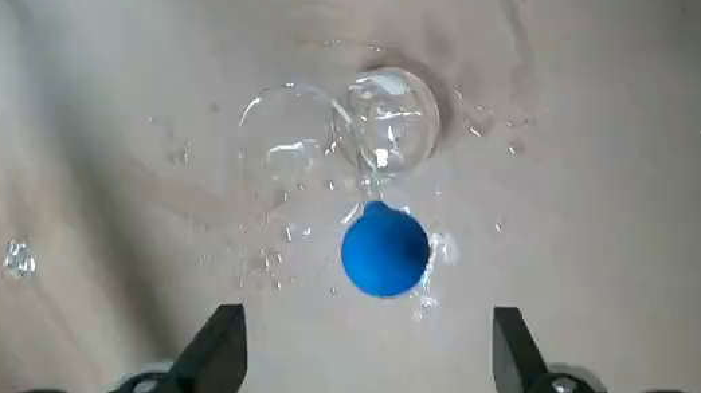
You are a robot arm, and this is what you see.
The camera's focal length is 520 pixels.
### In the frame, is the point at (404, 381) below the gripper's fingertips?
yes

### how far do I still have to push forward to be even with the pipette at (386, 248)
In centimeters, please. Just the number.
3.3

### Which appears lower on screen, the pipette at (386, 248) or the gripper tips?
the gripper tips

